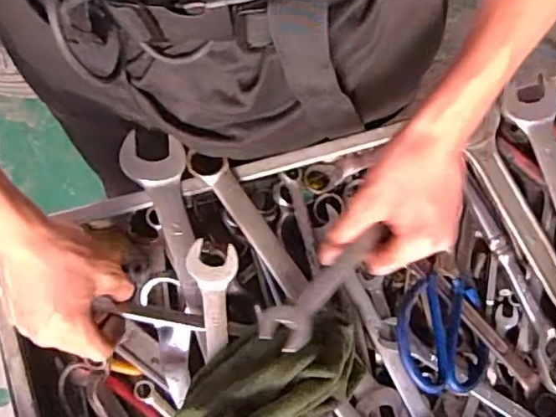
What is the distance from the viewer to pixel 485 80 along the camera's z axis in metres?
0.36

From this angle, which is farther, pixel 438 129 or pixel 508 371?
pixel 508 371

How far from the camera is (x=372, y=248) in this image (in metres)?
0.41

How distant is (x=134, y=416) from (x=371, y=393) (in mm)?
211

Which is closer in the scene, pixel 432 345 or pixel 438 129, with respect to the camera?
pixel 438 129

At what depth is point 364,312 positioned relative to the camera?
0.53 metres

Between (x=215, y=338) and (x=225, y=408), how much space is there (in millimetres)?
63

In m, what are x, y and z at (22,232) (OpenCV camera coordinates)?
(-0.163, 0.017, 0.384)

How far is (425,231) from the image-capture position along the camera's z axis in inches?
14.90

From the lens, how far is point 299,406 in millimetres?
431

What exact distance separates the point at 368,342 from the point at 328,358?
9.1 centimetres

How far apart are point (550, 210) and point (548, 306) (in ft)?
0.29

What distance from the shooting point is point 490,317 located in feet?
1.74

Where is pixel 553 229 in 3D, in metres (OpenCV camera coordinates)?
(0.258, 0.020, 0.524)

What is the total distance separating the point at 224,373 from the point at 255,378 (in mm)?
32

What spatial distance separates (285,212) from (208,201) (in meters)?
0.07

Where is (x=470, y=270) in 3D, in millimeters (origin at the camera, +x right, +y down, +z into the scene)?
(186, 60, 543)

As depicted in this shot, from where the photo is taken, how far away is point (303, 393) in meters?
0.43

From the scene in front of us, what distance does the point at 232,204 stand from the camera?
0.50m

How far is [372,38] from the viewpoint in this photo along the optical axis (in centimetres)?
36.9
